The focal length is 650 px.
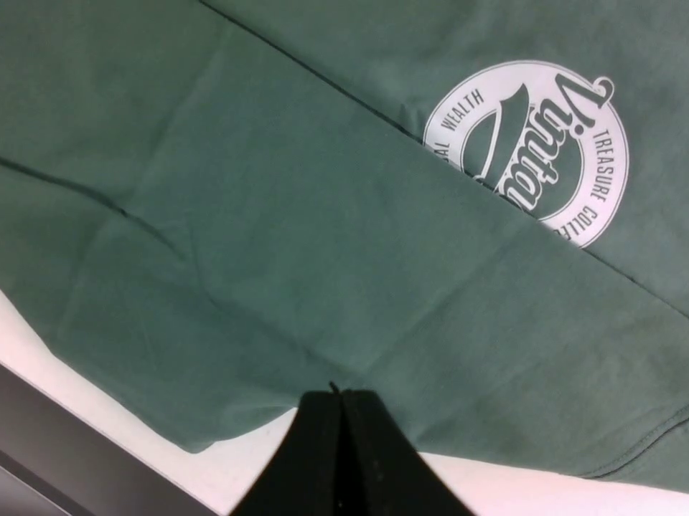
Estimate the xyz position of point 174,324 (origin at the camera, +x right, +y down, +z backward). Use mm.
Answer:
(-77, 30, -290)

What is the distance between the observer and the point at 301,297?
0.281 metres

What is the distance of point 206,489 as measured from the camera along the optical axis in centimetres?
29.1

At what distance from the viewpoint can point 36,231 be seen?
0.978 feet

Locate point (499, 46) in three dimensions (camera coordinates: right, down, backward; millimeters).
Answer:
(62, -85, -267)

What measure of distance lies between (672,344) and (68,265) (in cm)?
25.9

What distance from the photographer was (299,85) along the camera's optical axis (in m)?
0.274

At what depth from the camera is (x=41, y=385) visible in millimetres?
300

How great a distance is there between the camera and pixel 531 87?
26.6 cm

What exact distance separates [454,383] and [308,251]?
0.082 meters

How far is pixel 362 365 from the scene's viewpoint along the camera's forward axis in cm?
27.9

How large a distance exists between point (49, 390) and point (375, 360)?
15.4 cm

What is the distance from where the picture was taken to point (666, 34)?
0.258 meters

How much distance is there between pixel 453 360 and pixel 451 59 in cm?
12.4

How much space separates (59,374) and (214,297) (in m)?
0.085

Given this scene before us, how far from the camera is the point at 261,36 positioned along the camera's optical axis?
10.95 inches

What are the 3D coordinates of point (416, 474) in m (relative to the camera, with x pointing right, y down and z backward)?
(0.009, 0.028, -0.085)
